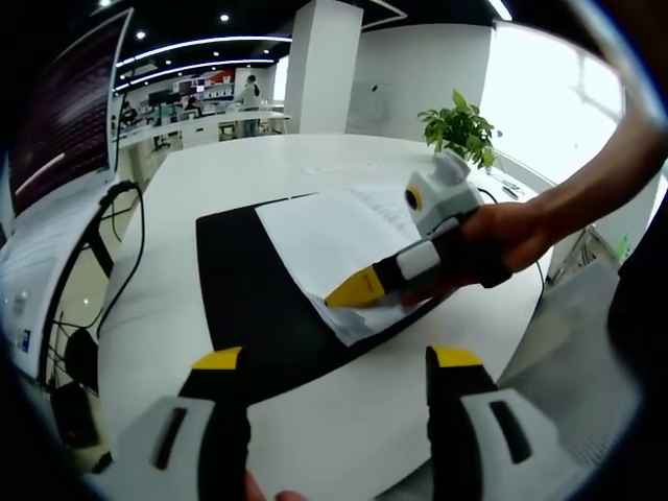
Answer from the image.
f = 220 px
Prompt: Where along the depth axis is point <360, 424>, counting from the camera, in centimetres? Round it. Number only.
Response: 14

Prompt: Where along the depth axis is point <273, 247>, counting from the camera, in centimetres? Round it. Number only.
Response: 30

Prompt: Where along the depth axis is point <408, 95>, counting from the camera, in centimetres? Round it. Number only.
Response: 234

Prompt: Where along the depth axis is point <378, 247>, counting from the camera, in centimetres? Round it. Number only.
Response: 32

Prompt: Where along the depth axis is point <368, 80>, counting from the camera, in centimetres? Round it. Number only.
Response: 270

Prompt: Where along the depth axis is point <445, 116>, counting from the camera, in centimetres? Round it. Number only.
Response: 78

